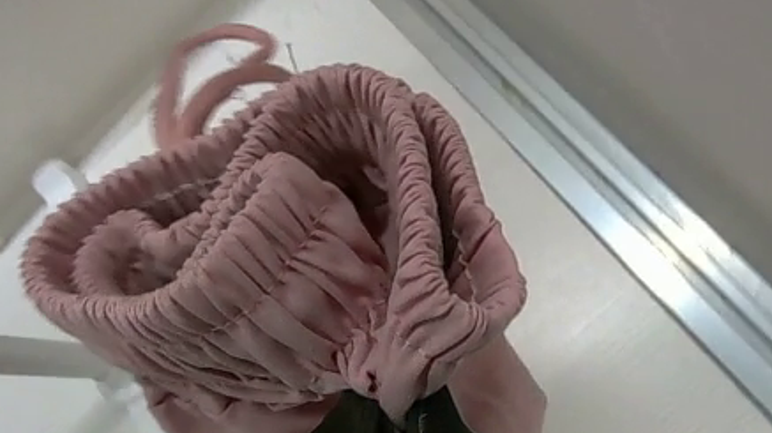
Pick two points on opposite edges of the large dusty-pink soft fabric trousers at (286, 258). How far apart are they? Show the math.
Real size ≈ 9.3 cm
Opposite edges: (23, 276), (506, 244)
Apparent size = √((506 - 23)² + (276 - 244)²) = 484 px
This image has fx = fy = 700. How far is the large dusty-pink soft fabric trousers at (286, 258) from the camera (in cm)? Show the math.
Depth = focal length · real size / apparent size = 700 · 9.3 / 484 = 13.5 cm
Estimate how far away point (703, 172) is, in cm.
39.4
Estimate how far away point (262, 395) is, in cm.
13.9
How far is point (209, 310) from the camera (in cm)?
12.2
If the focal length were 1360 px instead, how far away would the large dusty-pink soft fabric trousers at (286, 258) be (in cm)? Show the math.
Depth = focal length · real size / apparent size = 1360 · 9.3 / 484 = 26.1 cm
